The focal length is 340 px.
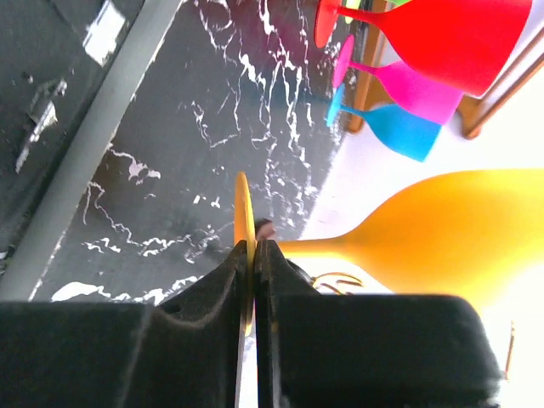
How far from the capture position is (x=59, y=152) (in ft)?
0.401

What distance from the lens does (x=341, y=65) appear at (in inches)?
18.95

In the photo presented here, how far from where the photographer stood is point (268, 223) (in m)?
0.422

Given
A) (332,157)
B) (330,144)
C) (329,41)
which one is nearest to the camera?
(329,41)

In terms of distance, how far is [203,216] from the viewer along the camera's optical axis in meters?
0.252

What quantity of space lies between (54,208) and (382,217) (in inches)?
5.59

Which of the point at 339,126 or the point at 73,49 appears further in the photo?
the point at 339,126

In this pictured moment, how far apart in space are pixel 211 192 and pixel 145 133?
9.5 centimetres

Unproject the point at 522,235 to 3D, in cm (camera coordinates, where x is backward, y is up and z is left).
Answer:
(-14.6, -1.3, -11.0)

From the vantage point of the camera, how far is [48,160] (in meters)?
0.119

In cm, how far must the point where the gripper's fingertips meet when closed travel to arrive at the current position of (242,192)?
2.6

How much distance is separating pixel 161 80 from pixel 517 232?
0.572 ft

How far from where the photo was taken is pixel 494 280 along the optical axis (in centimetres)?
14.8

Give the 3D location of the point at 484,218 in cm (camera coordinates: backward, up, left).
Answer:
(-14.9, -0.5, -9.6)

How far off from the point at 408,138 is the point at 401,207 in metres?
0.384

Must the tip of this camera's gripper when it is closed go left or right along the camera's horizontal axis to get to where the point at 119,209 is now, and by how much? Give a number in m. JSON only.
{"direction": "left", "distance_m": 0.066}

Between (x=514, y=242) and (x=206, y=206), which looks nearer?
(x=514, y=242)

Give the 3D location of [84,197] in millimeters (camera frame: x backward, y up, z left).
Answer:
(-139, 4, 79)

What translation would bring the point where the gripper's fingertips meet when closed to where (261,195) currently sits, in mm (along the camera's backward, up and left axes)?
(-221, 29, 4)

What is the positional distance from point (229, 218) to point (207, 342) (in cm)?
24.6

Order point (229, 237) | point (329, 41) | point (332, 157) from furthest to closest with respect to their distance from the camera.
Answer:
point (332, 157) → point (329, 41) → point (229, 237)

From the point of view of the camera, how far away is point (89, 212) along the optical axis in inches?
5.66

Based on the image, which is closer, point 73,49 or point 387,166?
point 73,49

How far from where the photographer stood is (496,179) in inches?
6.29

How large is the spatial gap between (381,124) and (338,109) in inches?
3.86

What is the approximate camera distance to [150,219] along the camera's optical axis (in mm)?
189

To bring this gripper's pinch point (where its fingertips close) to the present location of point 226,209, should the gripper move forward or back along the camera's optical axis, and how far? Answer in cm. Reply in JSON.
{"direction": "forward", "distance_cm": 14.2}
